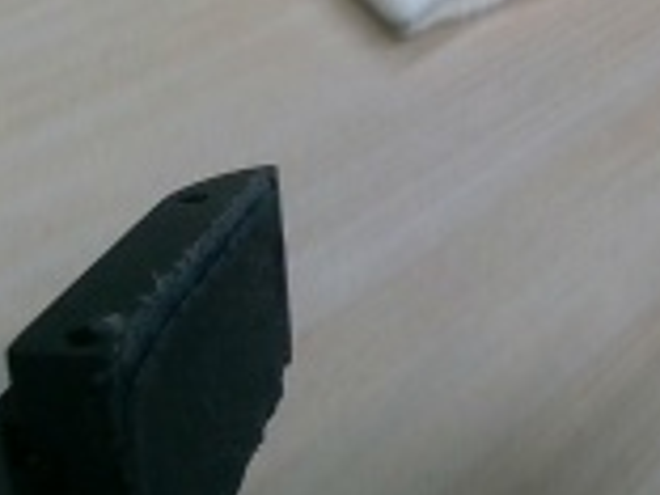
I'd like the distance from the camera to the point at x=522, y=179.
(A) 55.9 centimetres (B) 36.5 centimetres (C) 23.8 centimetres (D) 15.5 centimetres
(D) 15.5 centimetres
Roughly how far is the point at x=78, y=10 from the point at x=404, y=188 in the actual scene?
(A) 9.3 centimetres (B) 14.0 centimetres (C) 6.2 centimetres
(C) 6.2 centimetres
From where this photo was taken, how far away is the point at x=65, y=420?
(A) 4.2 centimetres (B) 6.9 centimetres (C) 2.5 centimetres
(B) 6.9 centimetres
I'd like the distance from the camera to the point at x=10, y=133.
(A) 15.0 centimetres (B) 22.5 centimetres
(A) 15.0 centimetres
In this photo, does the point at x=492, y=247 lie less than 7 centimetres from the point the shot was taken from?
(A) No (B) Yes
(A) No
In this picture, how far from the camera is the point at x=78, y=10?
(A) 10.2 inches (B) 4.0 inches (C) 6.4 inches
(C) 6.4 inches
